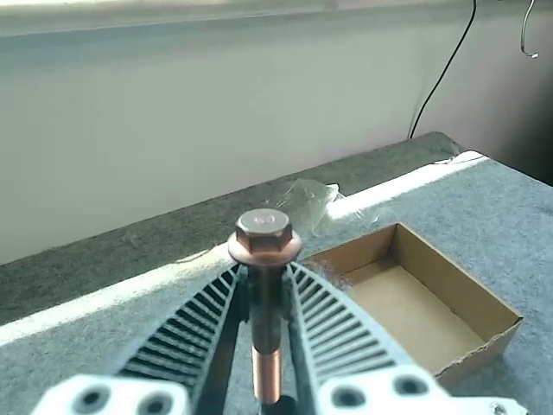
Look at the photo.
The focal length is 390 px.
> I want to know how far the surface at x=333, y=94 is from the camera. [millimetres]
Looking through the camera, the surface at x=333, y=94 is about 594 mm away.
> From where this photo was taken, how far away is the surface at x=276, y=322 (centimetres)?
In this image, the depth of the surface at x=276, y=322 is roughly 11.7 cm.
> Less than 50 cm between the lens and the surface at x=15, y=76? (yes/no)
yes
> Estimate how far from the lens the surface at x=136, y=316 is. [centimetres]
In camera coordinates, the surface at x=136, y=316 has a depth of 39.2 cm.
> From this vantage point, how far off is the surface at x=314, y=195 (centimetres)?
The surface at x=314, y=195 appears at a camera distance of 54.8 cm.
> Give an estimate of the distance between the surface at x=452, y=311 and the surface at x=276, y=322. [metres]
The distance of the surface at x=452, y=311 from the surface at x=276, y=322 is about 0.338 m.
